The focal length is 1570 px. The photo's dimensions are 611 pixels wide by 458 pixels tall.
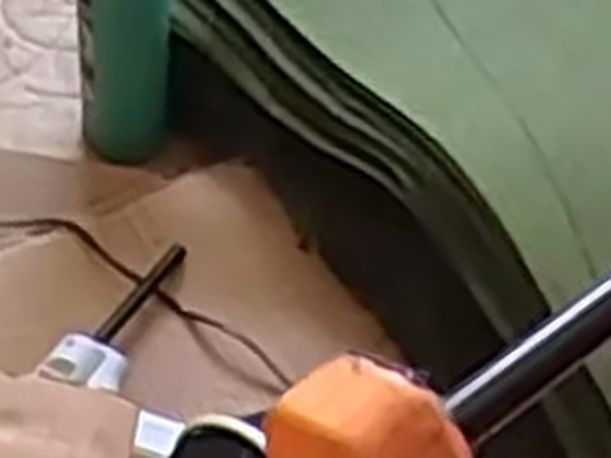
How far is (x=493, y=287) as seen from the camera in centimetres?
95.8

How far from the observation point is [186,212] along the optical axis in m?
1.104

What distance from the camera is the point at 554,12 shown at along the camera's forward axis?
1.122m

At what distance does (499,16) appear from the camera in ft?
3.618

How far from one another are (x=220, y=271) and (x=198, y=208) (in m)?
0.058

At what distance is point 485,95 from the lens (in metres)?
1.046

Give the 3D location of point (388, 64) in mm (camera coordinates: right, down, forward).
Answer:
(55, -110, 1056)

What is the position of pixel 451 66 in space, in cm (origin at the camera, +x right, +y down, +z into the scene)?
(9.6, -10.8, 105.4)

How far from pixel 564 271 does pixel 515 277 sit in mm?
30

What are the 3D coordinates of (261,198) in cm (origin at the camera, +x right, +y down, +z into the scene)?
(-3.1, -2.2, 111.2)

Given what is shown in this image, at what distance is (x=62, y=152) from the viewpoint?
1.147 meters

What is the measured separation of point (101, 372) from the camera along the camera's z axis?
99.6cm

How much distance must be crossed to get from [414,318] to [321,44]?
21.0cm

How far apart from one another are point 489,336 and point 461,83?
18.0 cm

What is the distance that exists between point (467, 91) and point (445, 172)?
0.079 meters

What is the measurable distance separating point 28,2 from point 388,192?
16.10 inches

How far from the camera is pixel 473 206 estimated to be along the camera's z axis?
0.970 m

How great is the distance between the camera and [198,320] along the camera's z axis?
3.475 feet
